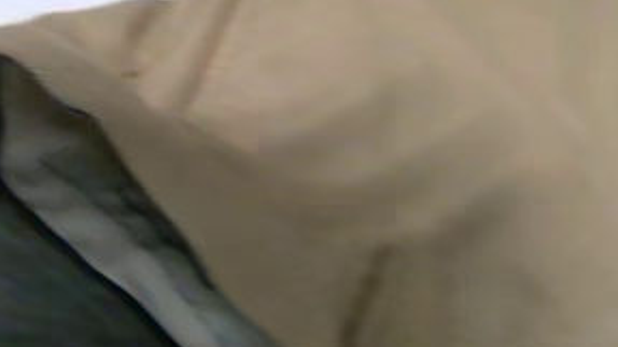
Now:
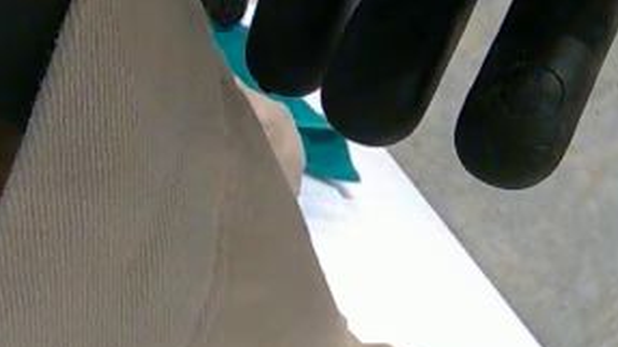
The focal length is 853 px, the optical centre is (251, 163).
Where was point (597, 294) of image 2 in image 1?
out of view
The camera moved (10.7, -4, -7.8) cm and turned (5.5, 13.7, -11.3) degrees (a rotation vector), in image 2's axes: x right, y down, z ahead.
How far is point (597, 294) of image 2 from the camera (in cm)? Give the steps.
Match in image 1: out of view, so can't triangulate
Estimated depth ≈ 74.7 cm
